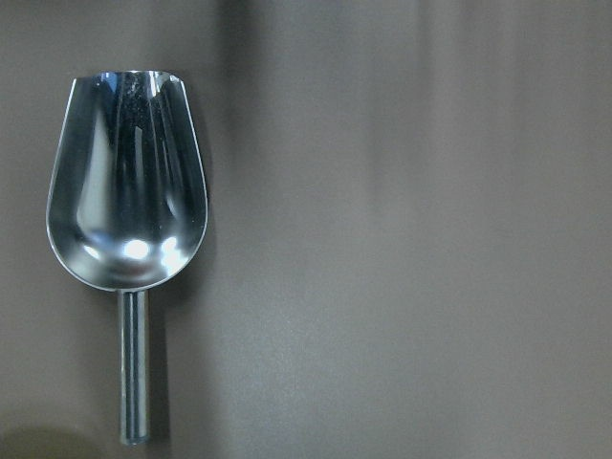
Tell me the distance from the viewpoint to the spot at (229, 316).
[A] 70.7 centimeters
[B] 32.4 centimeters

[B]

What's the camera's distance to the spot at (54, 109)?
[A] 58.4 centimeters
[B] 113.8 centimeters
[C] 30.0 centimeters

[C]

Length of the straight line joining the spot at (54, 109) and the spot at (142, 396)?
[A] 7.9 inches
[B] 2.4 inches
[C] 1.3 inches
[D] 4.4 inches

[A]

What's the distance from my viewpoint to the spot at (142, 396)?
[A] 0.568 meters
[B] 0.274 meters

[B]

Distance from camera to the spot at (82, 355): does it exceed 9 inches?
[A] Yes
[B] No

[A]

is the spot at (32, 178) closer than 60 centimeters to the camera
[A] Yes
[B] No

[A]

